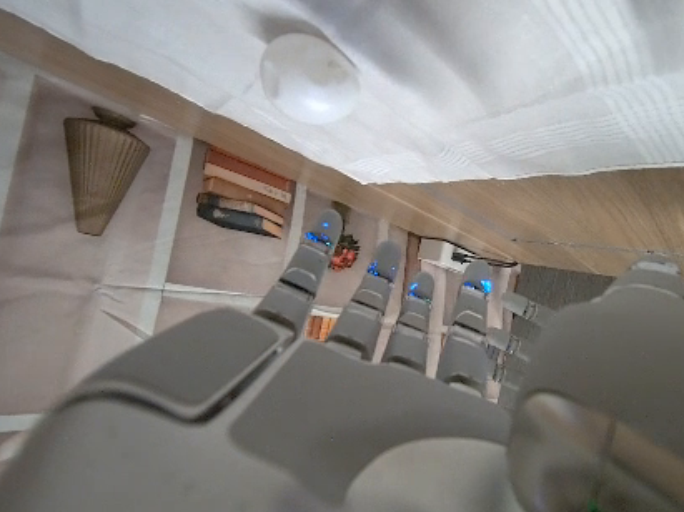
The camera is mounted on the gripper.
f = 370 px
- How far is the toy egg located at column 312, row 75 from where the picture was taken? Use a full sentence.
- The depth of the toy egg located at column 312, row 75 is 20.8 cm.
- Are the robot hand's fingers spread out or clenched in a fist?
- Spread out
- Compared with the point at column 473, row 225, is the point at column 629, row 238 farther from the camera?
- Nope
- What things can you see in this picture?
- A grey robot hand, a white rounded object on a white cloth, a wooden surface, and a printed backdrop showing a ribbed vase and some books.
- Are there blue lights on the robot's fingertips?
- Yes, blue lights are showing on the fingertips.
